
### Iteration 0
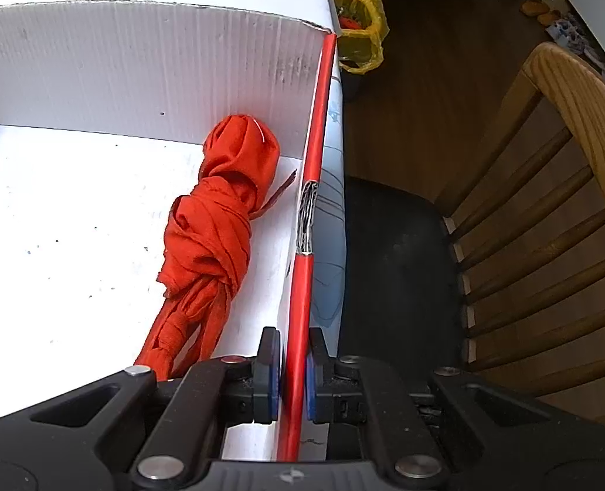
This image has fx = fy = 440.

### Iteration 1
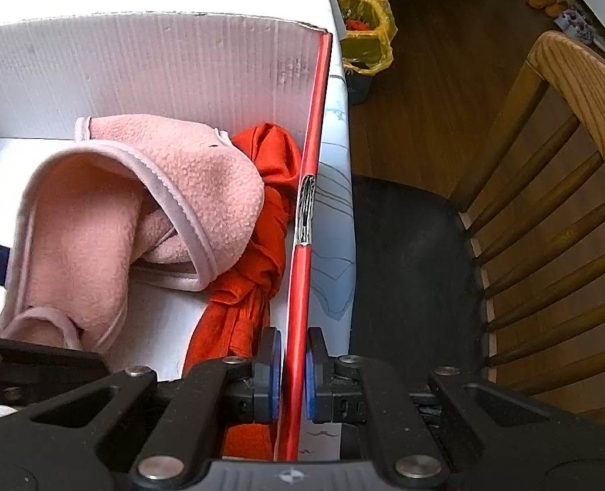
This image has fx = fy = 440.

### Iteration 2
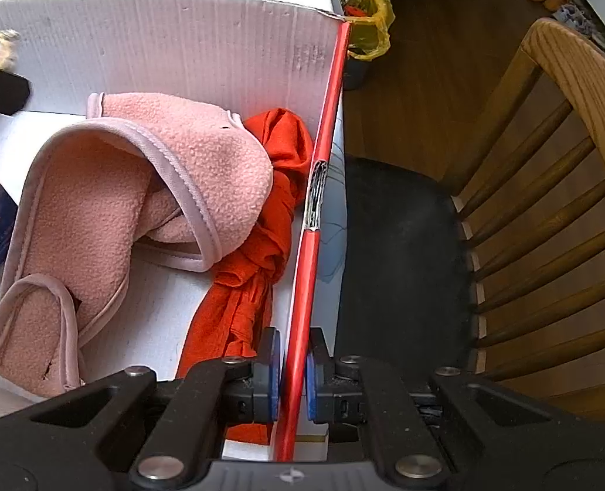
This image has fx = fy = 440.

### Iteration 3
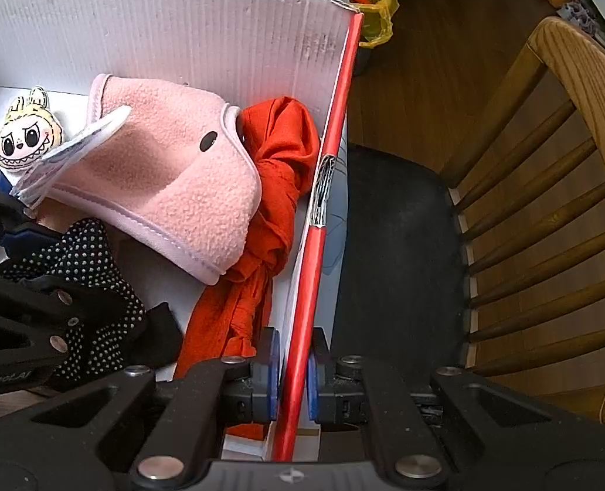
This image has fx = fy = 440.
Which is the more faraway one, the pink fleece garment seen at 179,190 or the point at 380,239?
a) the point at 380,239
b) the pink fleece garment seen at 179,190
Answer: a
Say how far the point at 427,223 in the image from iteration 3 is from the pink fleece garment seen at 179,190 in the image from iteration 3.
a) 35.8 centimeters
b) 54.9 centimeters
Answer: b
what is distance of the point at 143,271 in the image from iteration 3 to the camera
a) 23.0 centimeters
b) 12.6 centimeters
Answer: a
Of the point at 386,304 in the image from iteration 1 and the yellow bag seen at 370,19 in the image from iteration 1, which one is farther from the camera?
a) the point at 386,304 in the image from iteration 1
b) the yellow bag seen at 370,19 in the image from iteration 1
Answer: b
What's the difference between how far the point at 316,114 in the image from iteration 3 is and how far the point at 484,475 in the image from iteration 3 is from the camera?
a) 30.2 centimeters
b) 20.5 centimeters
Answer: b
